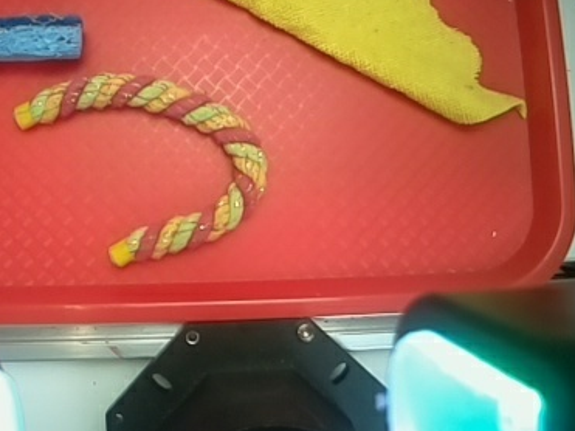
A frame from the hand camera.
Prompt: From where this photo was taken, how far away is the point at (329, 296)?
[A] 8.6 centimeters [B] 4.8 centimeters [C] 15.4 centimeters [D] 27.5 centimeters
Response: D

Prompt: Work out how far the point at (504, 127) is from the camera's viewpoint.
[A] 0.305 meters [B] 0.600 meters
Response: A

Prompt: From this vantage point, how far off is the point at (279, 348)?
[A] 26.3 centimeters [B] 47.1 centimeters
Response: A

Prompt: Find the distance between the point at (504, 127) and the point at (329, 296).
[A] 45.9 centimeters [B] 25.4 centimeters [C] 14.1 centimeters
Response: C

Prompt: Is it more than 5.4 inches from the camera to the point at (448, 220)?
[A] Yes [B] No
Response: A

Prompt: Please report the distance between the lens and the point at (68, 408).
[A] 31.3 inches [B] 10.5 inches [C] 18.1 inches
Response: B

